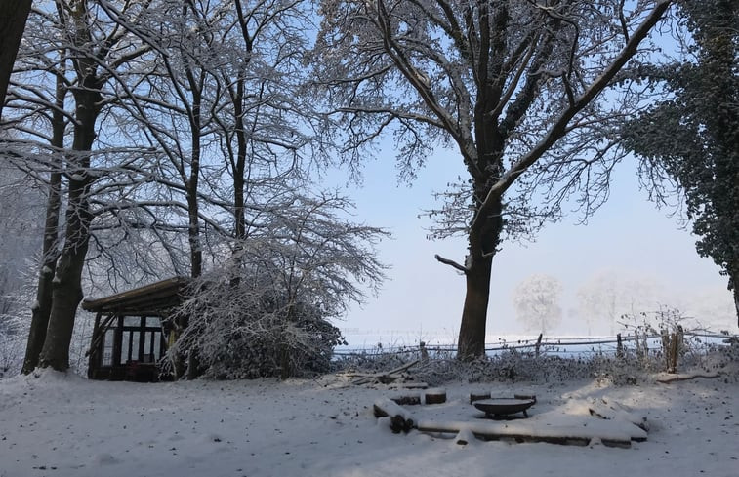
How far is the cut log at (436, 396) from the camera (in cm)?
840.6
